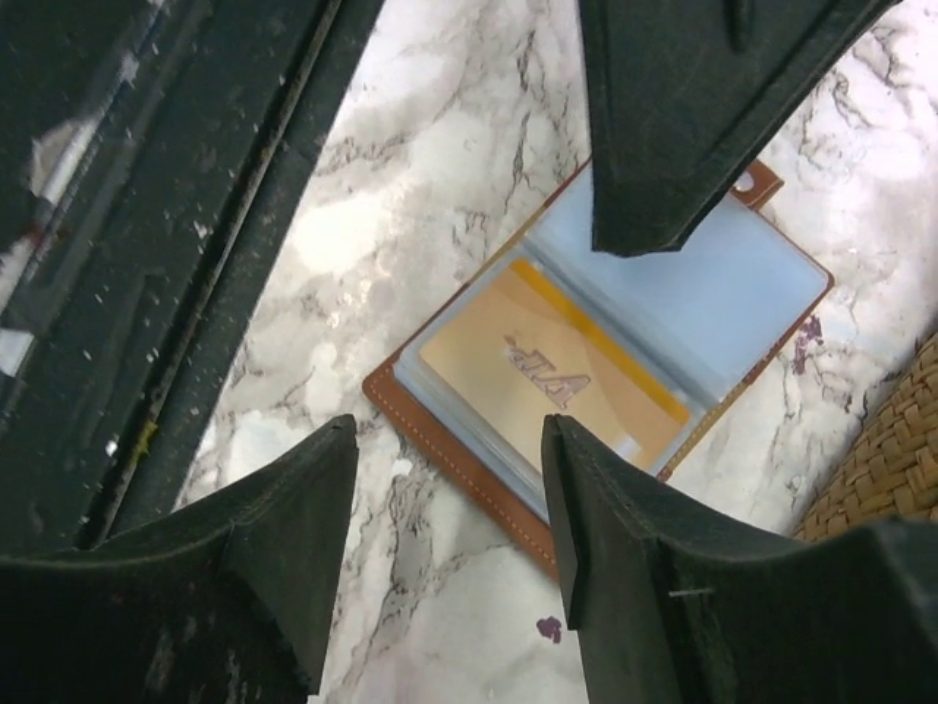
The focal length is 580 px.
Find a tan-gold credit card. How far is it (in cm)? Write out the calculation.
Location: (525, 358)
Opposite edges: (506, 439), (603, 333)
Apparent size = √((603 − 506)² + (439 − 333)²) = 144 px
Real size ≈ 5.2 cm
Distance from the camera = focal length × real size ÷ apparent size = 580 × 5.2 ÷ 144 = 20.9 cm
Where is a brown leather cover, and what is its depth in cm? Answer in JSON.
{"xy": [408, 417], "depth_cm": 20.4}
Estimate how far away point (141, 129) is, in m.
0.234
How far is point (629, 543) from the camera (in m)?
0.076
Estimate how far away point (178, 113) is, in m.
0.237
